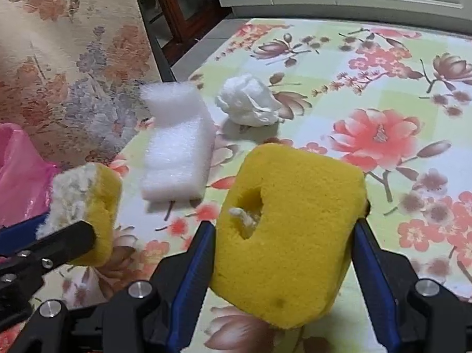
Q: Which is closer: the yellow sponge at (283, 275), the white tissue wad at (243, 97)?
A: yellow sponge
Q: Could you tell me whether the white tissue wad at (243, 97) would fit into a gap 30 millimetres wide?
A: No
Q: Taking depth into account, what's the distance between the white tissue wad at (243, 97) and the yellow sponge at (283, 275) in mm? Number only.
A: 195
